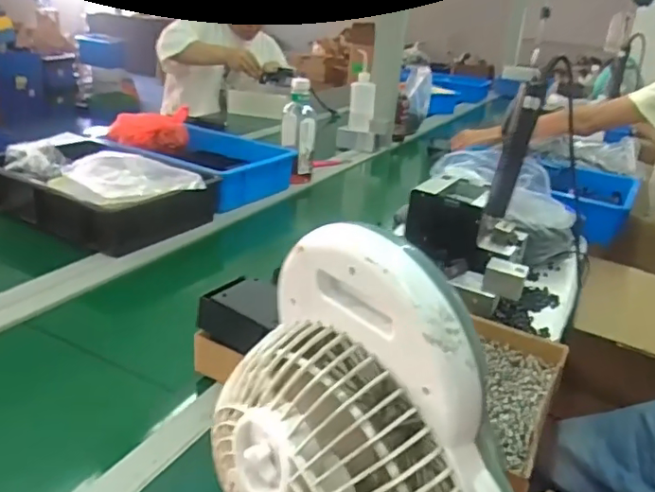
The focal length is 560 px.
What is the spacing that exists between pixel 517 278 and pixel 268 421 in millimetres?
551

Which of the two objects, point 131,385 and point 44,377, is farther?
point 131,385

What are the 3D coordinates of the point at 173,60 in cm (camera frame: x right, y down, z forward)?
(-59.7, -72.2, 218.2)

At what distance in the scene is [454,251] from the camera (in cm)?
89.3

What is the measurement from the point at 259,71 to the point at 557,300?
1.606m

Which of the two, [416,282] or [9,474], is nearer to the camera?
[416,282]

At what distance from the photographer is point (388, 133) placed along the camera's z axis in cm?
177.2

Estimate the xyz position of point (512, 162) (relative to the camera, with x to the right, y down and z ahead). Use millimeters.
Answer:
(270, -122, 820)

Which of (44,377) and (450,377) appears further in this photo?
(44,377)

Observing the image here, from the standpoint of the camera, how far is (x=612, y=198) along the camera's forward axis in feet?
4.237

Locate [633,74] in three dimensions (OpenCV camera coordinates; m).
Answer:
(1.084, -0.608, 1.992)

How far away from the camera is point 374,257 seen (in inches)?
13.12

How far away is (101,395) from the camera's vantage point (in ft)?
2.881

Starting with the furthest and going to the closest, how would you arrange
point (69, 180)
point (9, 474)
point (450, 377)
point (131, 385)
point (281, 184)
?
1. point (281, 184)
2. point (69, 180)
3. point (131, 385)
4. point (9, 474)
5. point (450, 377)

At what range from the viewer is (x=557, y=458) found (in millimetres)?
952

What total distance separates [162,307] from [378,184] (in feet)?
3.385

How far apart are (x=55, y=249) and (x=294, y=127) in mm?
624

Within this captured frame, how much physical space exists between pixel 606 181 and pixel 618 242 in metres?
0.367

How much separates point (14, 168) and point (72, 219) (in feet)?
0.884

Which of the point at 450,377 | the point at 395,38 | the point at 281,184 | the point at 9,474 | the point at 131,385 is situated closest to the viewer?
the point at 450,377

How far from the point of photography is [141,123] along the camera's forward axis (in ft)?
4.475

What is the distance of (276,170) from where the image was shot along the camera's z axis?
1.309 m

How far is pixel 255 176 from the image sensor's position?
124.7 centimetres
